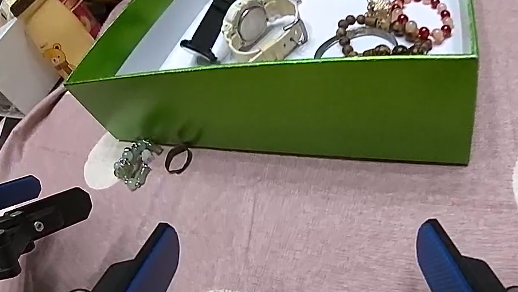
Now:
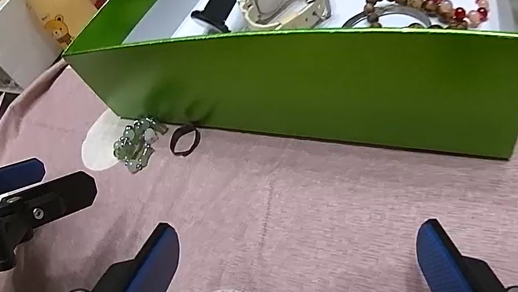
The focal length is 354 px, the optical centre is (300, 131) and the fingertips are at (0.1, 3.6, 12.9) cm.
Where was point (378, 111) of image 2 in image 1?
[345, 127]
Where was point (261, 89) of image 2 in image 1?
[242, 112]
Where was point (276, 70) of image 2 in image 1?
[253, 96]
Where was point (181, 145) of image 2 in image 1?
[175, 164]
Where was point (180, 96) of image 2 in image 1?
[173, 119]
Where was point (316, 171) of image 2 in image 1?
[294, 183]
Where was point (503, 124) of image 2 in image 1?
[455, 134]
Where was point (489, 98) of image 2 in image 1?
[438, 112]
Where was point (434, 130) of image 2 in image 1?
[395, 142]
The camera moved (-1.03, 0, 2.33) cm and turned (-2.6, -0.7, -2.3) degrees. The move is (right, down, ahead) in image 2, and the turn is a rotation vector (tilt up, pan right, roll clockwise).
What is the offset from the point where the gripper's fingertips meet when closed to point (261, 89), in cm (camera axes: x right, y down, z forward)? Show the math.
Match in image 1: (242, 112)
Lens distortion: small
Without the rotation = (242, 112) rotated by (2.6, 0.7, 2.3) degrees = (247, 94)
Disparity in x = 247 - 261 = -14 px
Pixels from centre = 247 - 300 = -53 px
Depth = (focal length * move right - pixels from centre * move ahead) / disparity = (354 * (-1.03) - (-53) * 2.33) / (-14) = (-364.62 - (-123.49)) / (-14) = -241.13 / (-14) = 17.2 cm
Right of the camera = (x - centre x) * depth / focal length = (261 - 300) * 17.2 / 354 = -1.9 cm
Down from the camera = (y - centre y) * depth / focal length = (89 - 131) * 17.2 / 354 = -2.0 cm
From the fingertips = (right, down, depth) - fingertips = (-1.9, -2.0, 17.2) - (0.1, 3.6, 12.9) = (-2.0, -5.6, 4.3) cm
Between the fingers? no
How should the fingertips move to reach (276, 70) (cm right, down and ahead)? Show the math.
Match in image 1: (253, 96)
Lens distortion: small
Without the rotation = (253, 96) rotated by (2.6, 0.7, 2.3) degrees = (259, 78)
Disparity in x = 259 - 276 = -17 px
Pixels from centre = 259 - 300 = -41 px
Depth = (focal length * move right - pixels from centre * move ahead) / disparity = (354 * (-1.03) - (-41) * 2.33) / (-17) = (-364.62 - (-95.53)) / (-17) = -269.09 / (-17) = 15.8 cm
Right of the camera = (x - centre x) * depth / focal length = (276 - 300) * 15.8 / 354 = -1.1 cm
Down from the camera = (y - centre y) * depth / focal length = (70 - 131) * 15.8 / 354 = -2.7 cm
From the fingertips = (right, down, depth) - fingertips = (-1.1, -2.7, 15.8) - (0.1, 3.6, 12.9) = (-1.2, -6.3, 2.9) cm
Between the fingers? no
